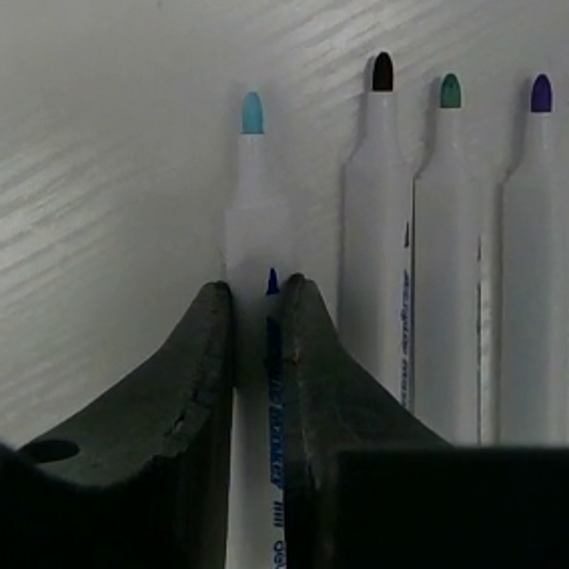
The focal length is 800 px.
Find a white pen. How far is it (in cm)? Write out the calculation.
Pixel: (449, 195)
Endpoints: (413, 259), (479, 259)
Span in the image = 479 − 413 = 66 px
Actual span ≈ 1.3 cm
Distance = focal length × actual span / span in the image = 800 × 1.3 / 66 = 15.8 cm
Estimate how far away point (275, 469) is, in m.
0.15
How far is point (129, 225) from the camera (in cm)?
15.0
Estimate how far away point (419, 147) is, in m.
0.15
